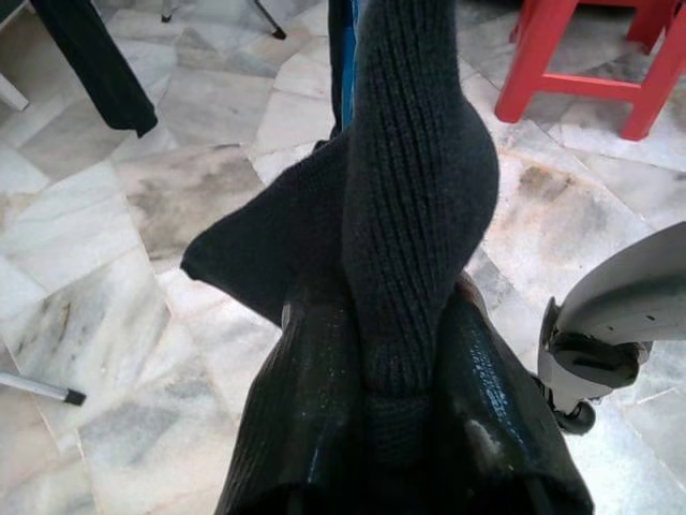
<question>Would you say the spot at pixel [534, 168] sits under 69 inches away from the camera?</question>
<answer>Yes</answer>
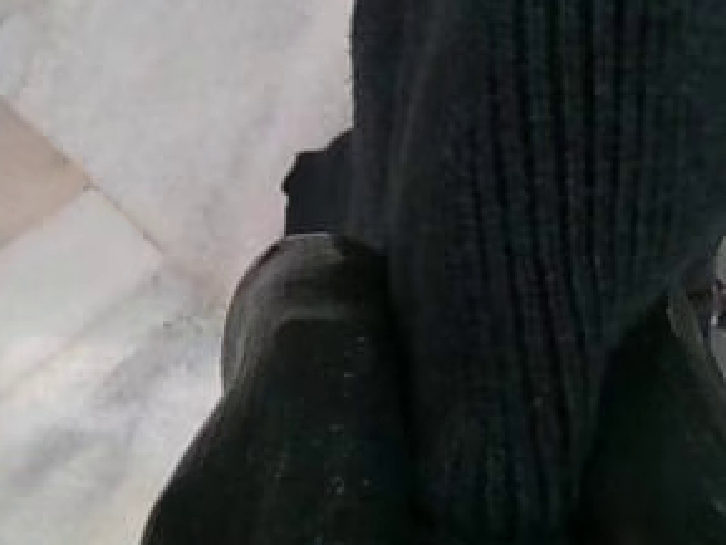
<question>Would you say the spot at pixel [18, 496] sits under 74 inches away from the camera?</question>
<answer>Yes</answer>
